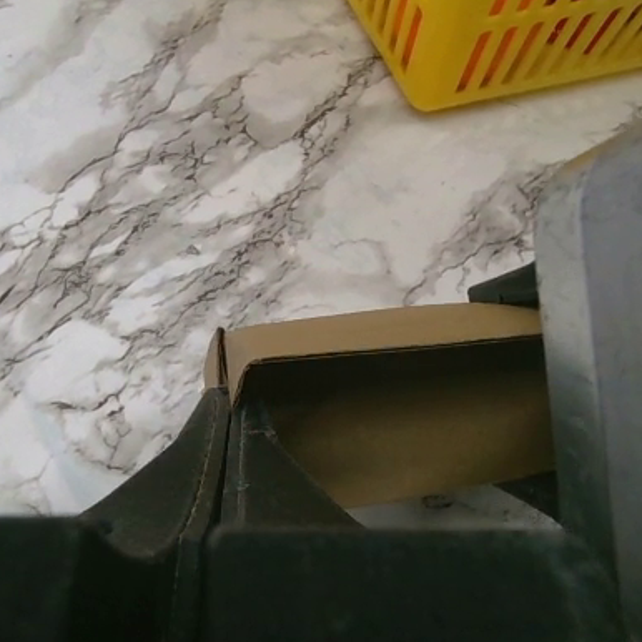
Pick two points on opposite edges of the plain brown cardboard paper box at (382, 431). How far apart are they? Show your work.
Real size ≈ 4.8 cm
Opposite edges: (368, 313), (391, 499)
Size in the image = √((391 - 368)² + (499 - 313)²) = 187 px
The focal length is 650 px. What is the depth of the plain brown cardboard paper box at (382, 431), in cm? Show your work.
Depth = focal length × real size / size in the image = 650 × 4.8 / 187 = 16.7 cm
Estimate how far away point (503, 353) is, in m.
0.182
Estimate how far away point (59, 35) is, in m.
0.362
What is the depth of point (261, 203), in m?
0.317
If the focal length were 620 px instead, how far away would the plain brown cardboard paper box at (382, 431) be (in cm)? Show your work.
Depth = focal length × real size / size in the image = 620 × 4.8 / 187 = 15.9 cm
